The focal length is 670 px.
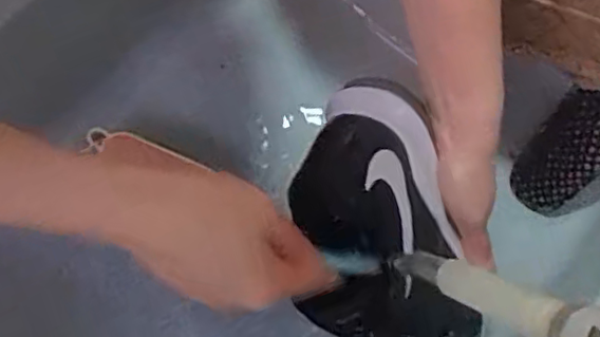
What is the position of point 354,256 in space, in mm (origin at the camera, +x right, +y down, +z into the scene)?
(35, 55, 429)

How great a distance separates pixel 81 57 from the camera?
22.80 inches

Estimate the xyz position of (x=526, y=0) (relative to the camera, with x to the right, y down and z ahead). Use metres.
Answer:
(0.165, -0.122, 0.468)

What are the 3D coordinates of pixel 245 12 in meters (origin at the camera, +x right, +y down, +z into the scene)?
(-0.051, -0.149, 0.638)

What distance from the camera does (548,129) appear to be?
0.559 m

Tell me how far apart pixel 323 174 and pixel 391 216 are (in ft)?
0.175

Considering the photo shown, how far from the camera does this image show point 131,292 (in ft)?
2.023

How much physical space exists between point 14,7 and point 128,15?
9.2 centimetres

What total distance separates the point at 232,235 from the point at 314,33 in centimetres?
35.6

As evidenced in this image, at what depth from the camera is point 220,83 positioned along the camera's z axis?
25.56 inches

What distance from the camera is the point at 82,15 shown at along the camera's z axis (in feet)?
1.871

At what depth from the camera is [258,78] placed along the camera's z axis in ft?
2.159

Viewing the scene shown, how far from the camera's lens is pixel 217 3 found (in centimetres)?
62.6

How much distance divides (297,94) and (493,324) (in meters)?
0.284

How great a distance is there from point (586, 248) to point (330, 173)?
261 millimetres

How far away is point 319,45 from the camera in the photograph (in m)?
0.658

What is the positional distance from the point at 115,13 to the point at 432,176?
315 millimetres

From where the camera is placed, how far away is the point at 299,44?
656 millimetres
